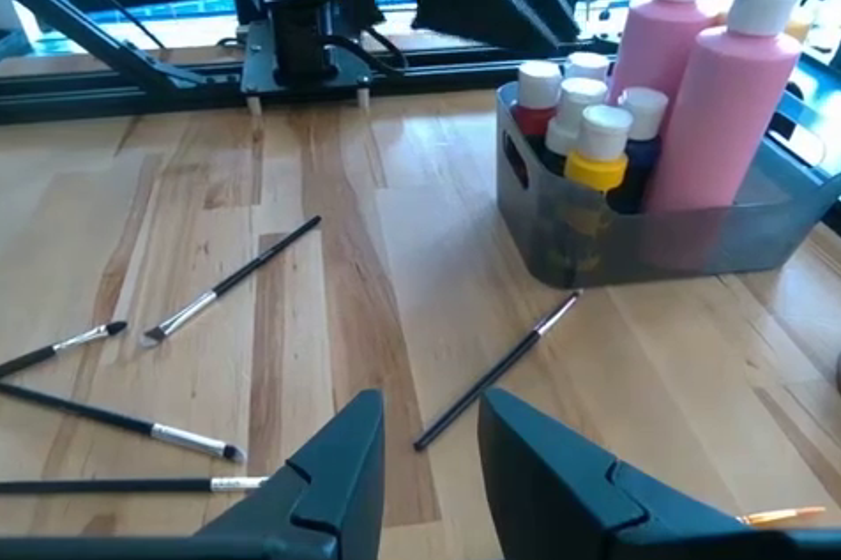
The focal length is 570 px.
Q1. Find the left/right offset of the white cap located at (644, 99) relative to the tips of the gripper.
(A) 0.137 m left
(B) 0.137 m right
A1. B

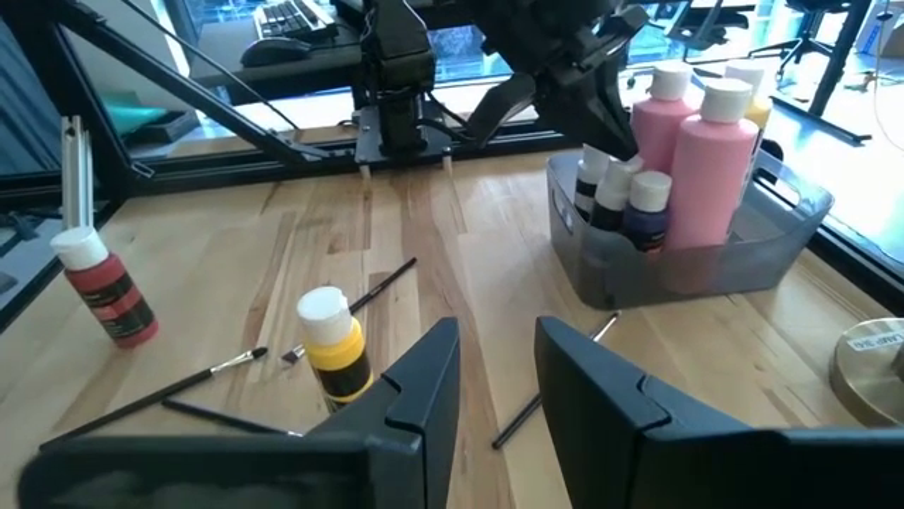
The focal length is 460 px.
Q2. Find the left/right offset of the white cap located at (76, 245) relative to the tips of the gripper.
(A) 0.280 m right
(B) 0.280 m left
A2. B

